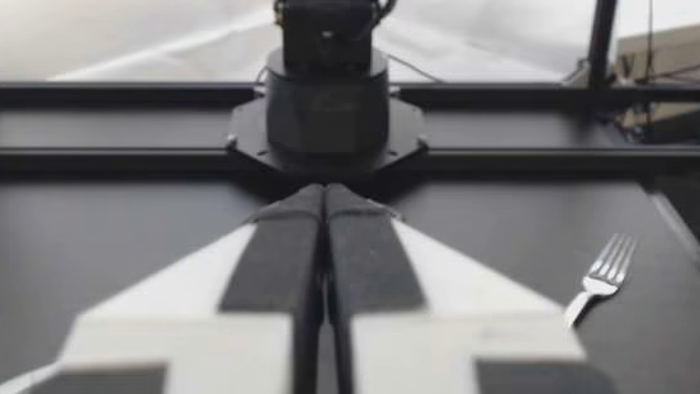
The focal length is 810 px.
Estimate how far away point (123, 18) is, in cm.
102.4
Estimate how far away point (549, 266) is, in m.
0.644
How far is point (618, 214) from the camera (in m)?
0.711
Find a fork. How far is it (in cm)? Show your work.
Position in the image: (604, 279)
Edge pixels: (587, 272), (616, 292)
Span in the image = √((616 - 587)² + (292 - 272)²) = 35 px
Real span ≈ 2.7 cm
Depth = focal length · real span / span in the image = 810 · 2.7 / 35 = 62.5 cm
